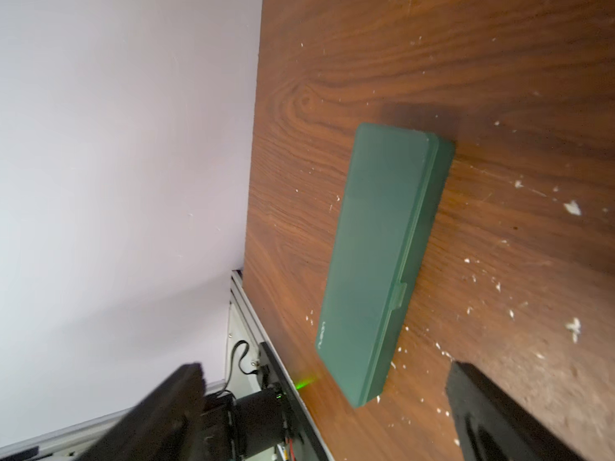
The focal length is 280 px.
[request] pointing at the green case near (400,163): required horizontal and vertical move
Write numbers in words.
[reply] fifty-one millimetres to the right; forty-one millimetres up
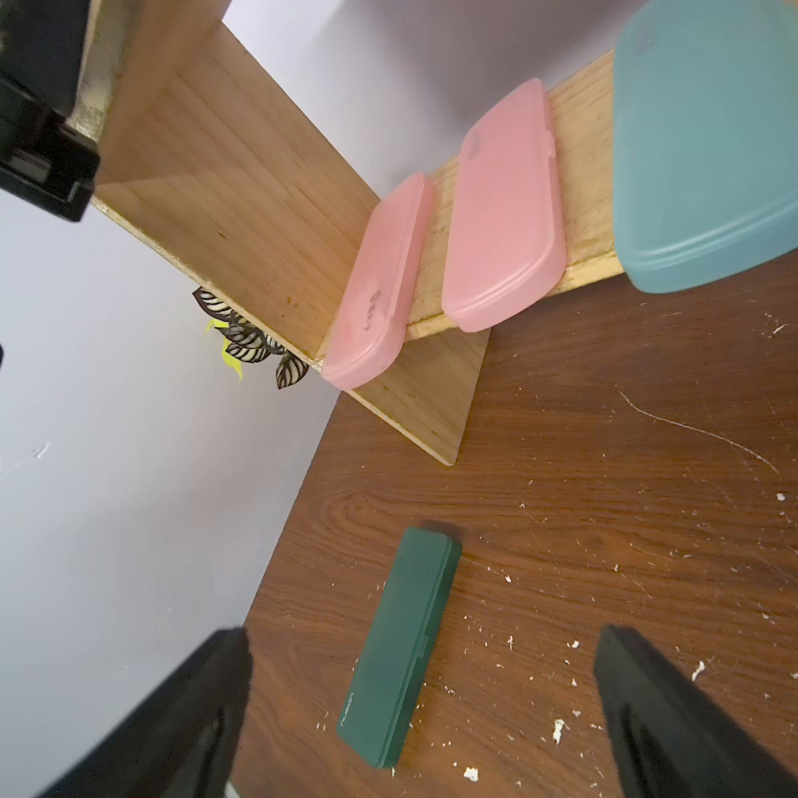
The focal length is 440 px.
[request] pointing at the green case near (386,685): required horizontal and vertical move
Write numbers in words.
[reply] twenty-one millimetres to the left; three hundred twenty-five millimetres down
